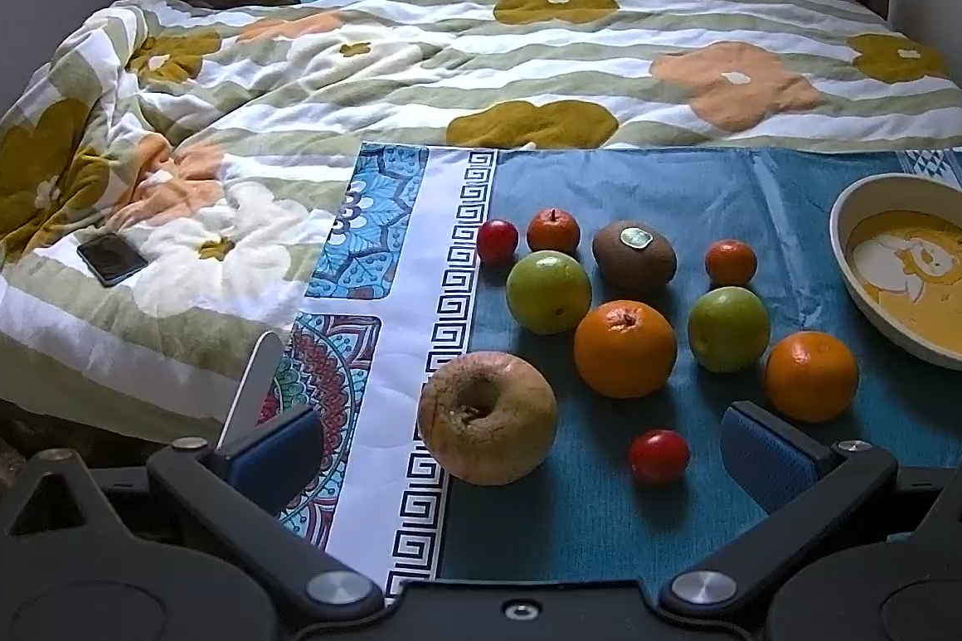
A gripper closing on the big apple needs an opening of about 7.2 cm.
Between the big apple and the kiwi, the nearer to the camera turns out to be the big apple.
The z-distance from the camera to the small red fruit is 31.8 cm.
